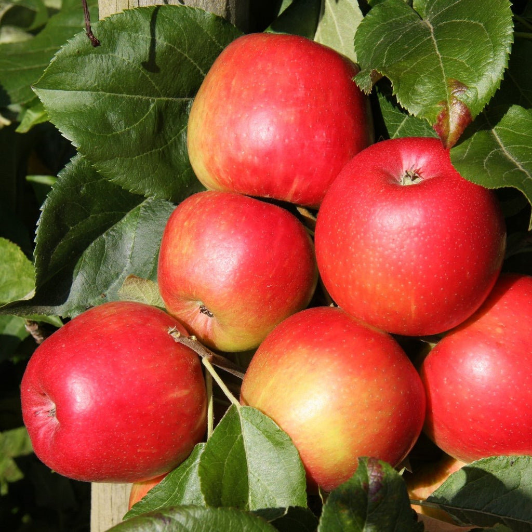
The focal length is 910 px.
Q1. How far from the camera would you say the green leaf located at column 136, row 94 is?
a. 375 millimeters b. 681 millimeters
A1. a

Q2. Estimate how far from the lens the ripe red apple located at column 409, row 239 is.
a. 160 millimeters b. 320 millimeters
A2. b

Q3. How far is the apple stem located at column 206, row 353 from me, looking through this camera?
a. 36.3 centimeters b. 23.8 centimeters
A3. a

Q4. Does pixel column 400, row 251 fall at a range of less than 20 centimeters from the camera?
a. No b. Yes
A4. a

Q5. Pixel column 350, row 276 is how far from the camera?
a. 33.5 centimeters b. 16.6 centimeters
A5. a

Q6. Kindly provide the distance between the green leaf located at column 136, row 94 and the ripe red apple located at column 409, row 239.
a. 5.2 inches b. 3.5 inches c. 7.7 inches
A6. a

